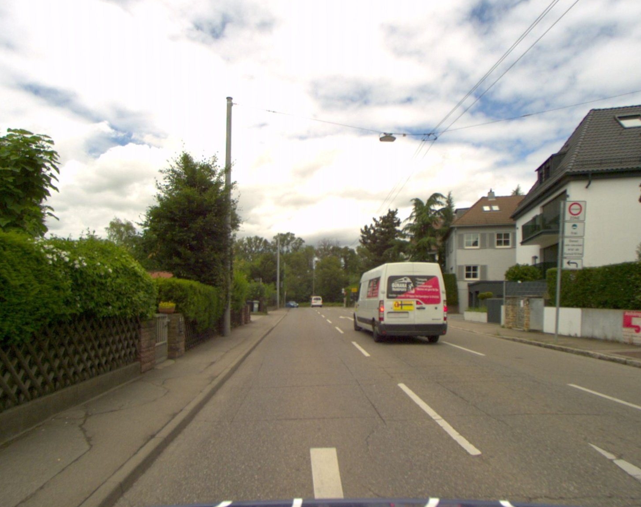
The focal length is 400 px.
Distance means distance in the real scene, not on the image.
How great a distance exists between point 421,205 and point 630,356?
36.0 metres

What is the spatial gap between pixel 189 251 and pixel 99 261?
22.4 feet

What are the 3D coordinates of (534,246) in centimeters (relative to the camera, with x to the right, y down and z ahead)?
(1401, -31, 2769)

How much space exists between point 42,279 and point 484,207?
40.3m

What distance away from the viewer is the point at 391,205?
55.2 metres

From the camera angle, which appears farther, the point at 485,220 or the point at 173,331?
the point at 485,220

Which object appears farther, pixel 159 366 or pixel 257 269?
pixel 257 269

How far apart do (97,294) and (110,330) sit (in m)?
1.03

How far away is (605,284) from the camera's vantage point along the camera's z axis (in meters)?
12.6

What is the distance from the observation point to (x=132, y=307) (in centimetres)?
617

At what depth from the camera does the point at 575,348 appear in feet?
35.8

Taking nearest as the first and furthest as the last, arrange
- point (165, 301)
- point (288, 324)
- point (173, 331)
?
point (173, 331), point (165, 301), point (288, 324)

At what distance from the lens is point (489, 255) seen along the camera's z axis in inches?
1488

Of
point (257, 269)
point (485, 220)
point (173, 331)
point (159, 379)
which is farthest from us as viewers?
point (257, 269)

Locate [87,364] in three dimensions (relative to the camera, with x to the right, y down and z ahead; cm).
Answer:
(-319, 151, 519)

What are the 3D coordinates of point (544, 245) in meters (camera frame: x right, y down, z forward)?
(13.81, -0.34, 26.08)

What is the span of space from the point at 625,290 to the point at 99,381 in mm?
13441

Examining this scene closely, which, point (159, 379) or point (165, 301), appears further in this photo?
point (165, 301)

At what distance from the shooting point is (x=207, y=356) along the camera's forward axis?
9972 mm

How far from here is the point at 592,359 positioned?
9.13 metres

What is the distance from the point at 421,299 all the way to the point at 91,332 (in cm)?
824

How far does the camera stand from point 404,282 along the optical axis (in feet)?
36.4

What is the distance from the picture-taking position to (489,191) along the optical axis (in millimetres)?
41868
